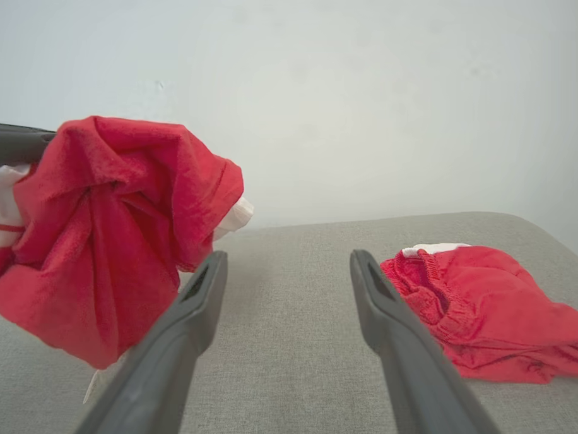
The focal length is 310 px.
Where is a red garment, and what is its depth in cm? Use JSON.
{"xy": [129, 193], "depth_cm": 20.4}
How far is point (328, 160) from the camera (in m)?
0.618
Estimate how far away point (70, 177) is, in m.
0.172
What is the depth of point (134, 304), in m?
0.222
